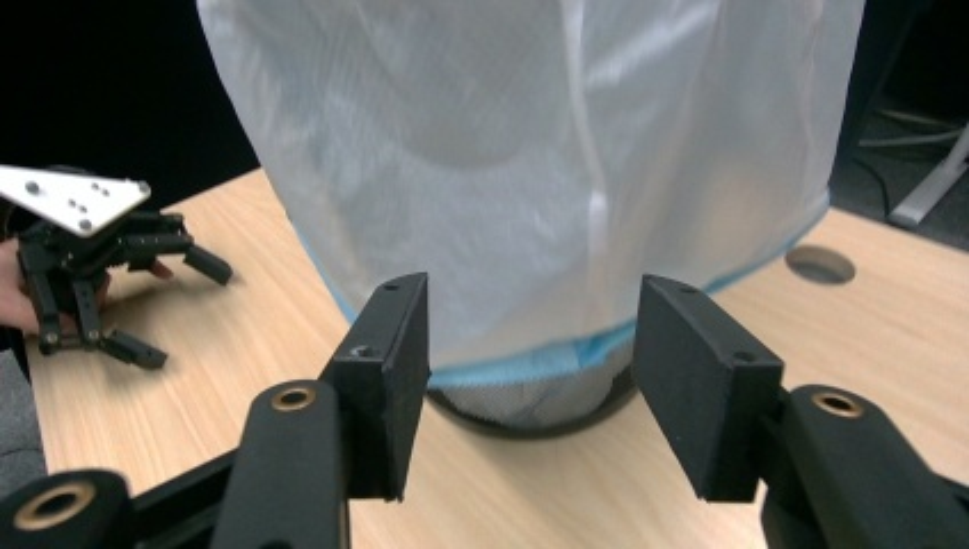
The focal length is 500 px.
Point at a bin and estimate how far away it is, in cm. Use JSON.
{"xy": [538, 172], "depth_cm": 15.5}
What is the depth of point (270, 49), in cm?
14.8
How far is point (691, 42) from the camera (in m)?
0.133
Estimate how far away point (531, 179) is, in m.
0.157
